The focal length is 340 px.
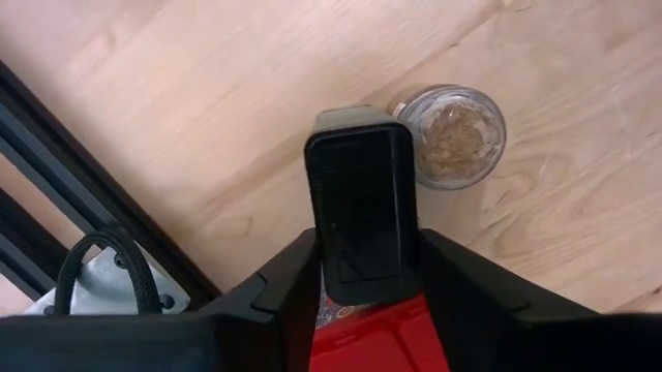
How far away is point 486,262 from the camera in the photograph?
78 millimetres

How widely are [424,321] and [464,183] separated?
51mm

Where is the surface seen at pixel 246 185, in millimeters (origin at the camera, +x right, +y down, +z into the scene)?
(-47, -2, 180)

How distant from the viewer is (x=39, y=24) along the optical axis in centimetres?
15.6

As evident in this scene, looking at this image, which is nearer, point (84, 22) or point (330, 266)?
point (330, 266)

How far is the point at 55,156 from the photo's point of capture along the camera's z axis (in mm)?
153

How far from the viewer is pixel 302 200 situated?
18.2cm

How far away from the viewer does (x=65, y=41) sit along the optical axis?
0.518 ft

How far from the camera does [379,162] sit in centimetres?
9.3

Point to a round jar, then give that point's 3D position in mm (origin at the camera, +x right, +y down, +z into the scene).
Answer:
(452,135), at (42, -19, 118)

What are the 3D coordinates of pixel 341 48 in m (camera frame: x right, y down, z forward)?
(0.004, -0.067, 0.159)

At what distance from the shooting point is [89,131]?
0.171 metres

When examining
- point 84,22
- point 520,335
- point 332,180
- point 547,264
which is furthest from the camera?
point 547,264

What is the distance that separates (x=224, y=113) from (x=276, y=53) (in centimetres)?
3.9

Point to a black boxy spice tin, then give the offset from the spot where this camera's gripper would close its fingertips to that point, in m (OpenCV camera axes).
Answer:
(362, 196), offset (-0.002, -0.017, -0.014)

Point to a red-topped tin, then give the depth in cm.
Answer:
(378, 336), 11.1 cm

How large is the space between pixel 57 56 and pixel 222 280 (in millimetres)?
141

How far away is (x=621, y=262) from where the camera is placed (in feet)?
0.638

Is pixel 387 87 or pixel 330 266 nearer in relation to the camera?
pixel 330 266

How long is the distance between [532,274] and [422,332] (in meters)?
0.123
